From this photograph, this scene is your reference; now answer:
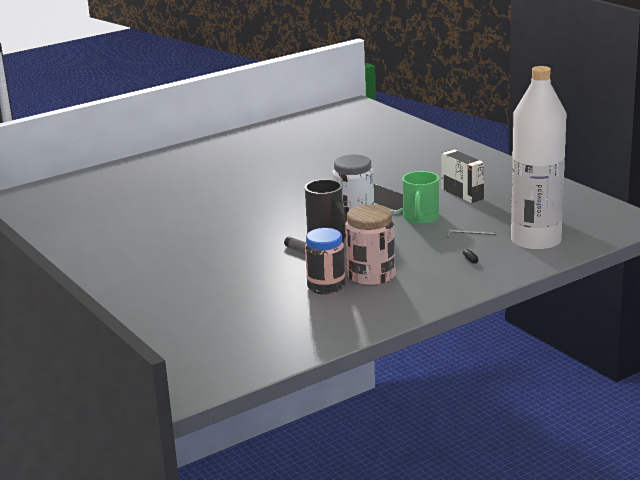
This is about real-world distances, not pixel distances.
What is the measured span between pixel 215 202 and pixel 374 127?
0.504m

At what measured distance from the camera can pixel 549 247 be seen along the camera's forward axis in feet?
7.075

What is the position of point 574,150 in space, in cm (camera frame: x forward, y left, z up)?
(316.5, -64.9, 22.8)

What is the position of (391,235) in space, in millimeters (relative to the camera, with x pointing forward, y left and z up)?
(2032, -117, 7)

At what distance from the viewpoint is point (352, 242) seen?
79.96 inches

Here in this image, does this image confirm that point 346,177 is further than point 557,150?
Yes

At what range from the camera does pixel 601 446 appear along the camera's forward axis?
9.908 ft

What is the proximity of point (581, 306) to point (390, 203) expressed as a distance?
114.3 centimetres

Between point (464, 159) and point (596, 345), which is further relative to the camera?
point (596, 345)

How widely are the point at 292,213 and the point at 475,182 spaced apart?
0.349 meters

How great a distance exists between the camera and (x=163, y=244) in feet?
7.360

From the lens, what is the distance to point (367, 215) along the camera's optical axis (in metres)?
2.028

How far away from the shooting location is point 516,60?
325.5 centimetres

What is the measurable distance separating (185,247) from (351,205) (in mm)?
310

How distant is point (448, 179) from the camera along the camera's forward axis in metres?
2.387

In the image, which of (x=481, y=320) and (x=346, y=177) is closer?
(x=346, y=177)

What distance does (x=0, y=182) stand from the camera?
2.512m
